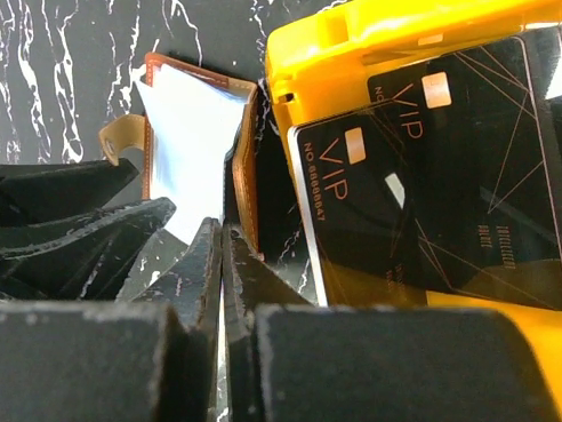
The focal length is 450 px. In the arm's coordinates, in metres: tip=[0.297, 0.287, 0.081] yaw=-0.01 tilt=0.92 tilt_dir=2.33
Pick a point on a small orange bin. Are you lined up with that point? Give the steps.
Small orange bin: pixel (407, 21)
Where the gripper would land if it went straight down: (328, 187)
Gap right in the picture ≈ 0.061 m
Gap up in the picture ≈ 0.064 m
Picture right, in the arm's axes = (cos(yaw), sin(yaw)) = (cos(-0.01), sin(-0.01)) = (1.000, -0.010)
Picture up, in the arm's axes = (-sin(yaw), cos(yaw)) = (0.010, 1.000)
Move = gap right * picture right + gap up * picture up = 0.061 * (1.000, -0.010) + 0.064 * (0.010, 1.000) = (0.062, 0.063) m
Goal = tip + move = (0.297, 0.287) + (0.062, 0.063) = (0.359, 0.350) m
Distance to move = sqrt(0.062^2 + 0.063^2) = 0.088 m
Lined up (within 0.02 m)? 0.088 >= 0.02, so no
